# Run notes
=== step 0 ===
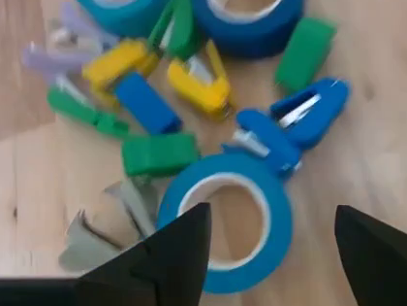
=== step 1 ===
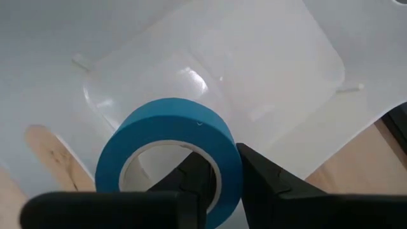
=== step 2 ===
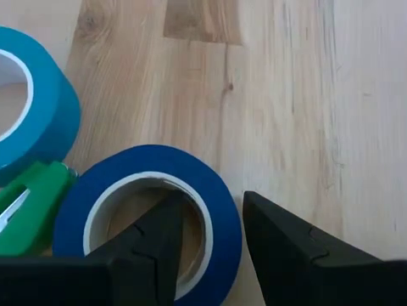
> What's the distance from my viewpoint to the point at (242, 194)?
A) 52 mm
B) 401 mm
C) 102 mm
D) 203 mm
C
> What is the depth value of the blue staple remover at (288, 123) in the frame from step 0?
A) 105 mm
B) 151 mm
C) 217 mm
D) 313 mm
B
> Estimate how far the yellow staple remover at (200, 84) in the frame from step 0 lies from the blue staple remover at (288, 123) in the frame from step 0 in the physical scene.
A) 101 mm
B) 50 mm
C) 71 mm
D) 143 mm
B
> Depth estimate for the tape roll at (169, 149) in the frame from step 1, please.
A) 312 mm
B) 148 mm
B
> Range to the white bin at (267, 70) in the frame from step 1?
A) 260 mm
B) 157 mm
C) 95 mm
B
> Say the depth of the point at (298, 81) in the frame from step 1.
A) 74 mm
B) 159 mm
B
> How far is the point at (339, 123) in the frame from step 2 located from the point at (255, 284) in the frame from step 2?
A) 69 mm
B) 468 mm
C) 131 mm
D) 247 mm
A
